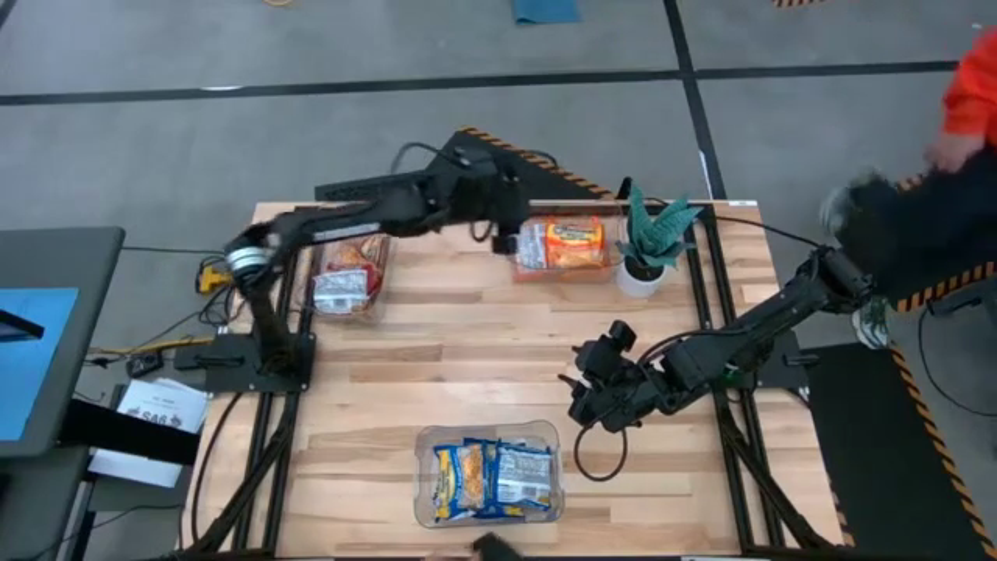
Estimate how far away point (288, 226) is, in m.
0.683
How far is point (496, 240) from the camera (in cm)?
88.7
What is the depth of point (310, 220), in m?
0.699
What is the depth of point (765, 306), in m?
0.661
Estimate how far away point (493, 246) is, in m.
0.899
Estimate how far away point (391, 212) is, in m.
0.743
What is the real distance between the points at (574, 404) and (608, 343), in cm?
11.6
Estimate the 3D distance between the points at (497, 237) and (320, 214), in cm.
30.7
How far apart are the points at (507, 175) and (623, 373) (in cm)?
38.4
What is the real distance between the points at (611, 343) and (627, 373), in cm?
7.4
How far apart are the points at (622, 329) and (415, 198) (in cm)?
39.6
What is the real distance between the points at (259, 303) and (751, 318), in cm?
72.1
